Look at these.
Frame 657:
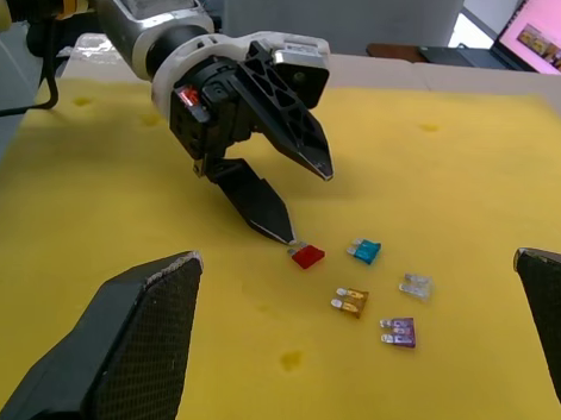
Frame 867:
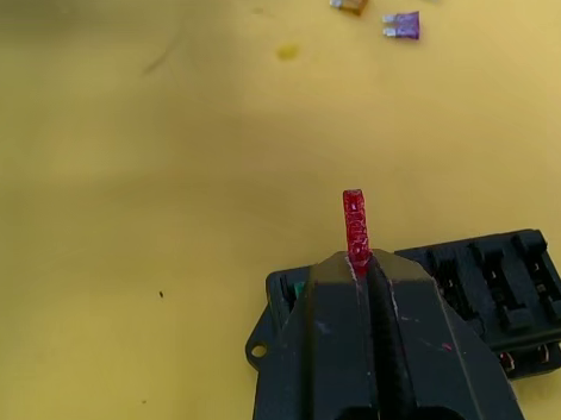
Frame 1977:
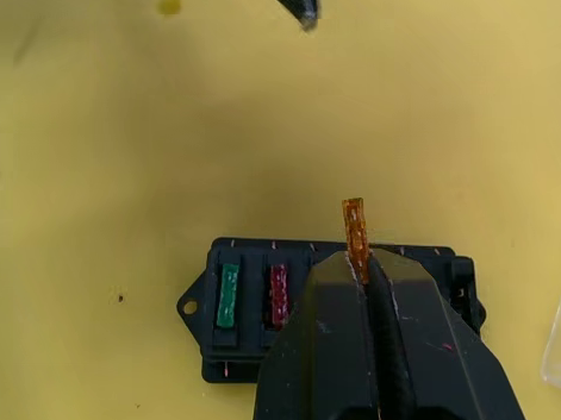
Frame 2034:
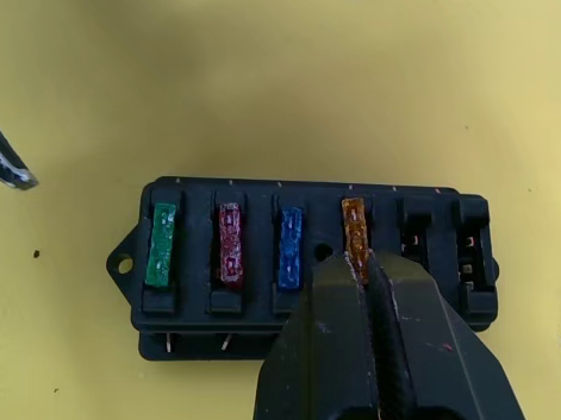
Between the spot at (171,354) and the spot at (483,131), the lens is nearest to the spot at (171,354).
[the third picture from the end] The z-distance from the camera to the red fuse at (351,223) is 101 mm.
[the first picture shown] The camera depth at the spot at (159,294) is 80 mm.
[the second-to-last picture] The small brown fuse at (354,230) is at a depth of 99 mm.
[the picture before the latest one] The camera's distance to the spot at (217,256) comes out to 161 mm.
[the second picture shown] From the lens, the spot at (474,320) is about 139 mm away.
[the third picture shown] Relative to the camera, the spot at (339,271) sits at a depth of 81 mm.
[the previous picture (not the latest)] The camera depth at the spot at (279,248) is 165 mm.
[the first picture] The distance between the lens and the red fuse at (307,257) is 289 mm.
